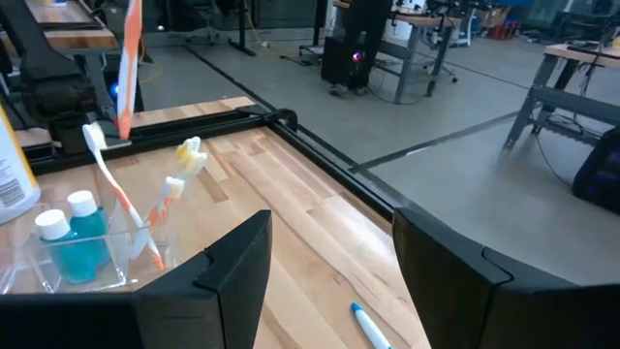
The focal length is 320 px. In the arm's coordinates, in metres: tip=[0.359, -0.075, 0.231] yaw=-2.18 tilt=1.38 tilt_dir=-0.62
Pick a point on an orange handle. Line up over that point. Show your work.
Orange handle: pixel (127, 67)
Spot straight below the gripper: below the image
Error right in the image ~ -0.159 m
Error up in the image ~ 0.179 m
Image right, in the arm's axes = (cos(yaw), sin(yaw)) = (cos(-2.18), sin(-2.18)) = (-0.572, -0.820)
Image up, in the arm's axes = (-sin(yaw), cos(yaw)) = (0.820, -0.572)
Move = error right * image right + error up * image up = -0.159 * (-0.572, -0.820) + 0.179 * (0.820, -0.572) = (0.238, 0.028) m
Goal = tip + move = (0.359, -0.075) + (0.238, 0.028) = (0.597, -0.047) m
Distance to move = sqrt(0.238**2 + 0.028**2) = 0.240 m
Lined up already (within 0.02 m)? 0.240 >= 0.02, so no
